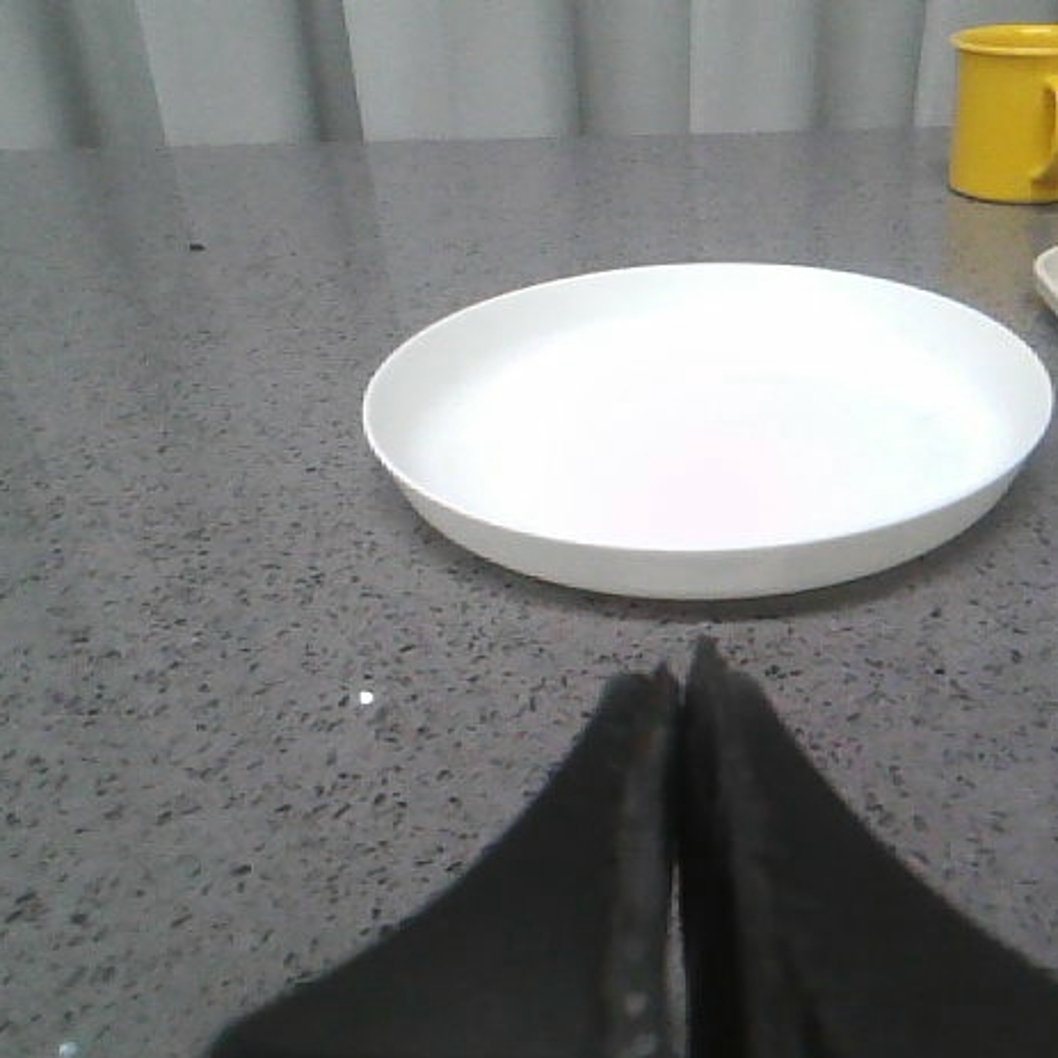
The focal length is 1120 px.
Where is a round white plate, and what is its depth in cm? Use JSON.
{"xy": [698, 428], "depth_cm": 32.6}
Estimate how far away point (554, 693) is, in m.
0.224
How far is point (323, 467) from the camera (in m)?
0.315
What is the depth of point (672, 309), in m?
0.390
